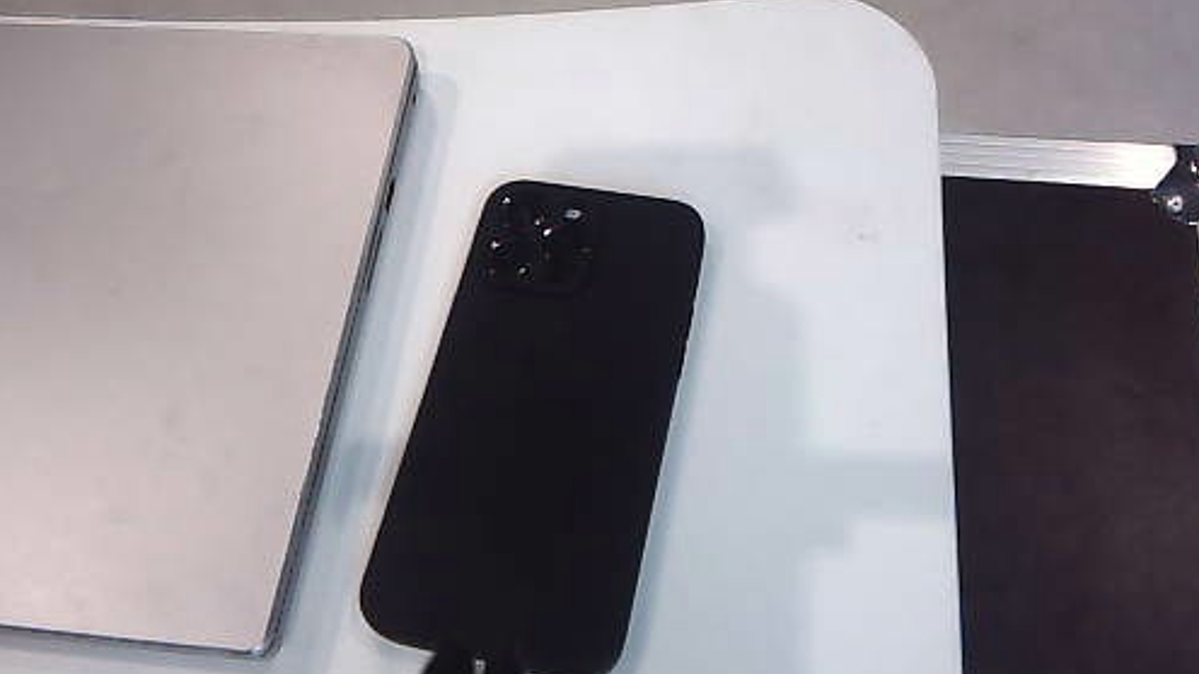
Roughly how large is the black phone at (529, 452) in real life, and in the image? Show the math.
Real size ≈ 15.9 cm
Opposite edges: (483, 656), (589, 192)
Size in pixels = √((589 − 483)² + (656 − 192)²) = 476 px
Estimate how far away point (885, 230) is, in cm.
38.4
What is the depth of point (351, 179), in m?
0.391
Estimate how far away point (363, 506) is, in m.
0.349
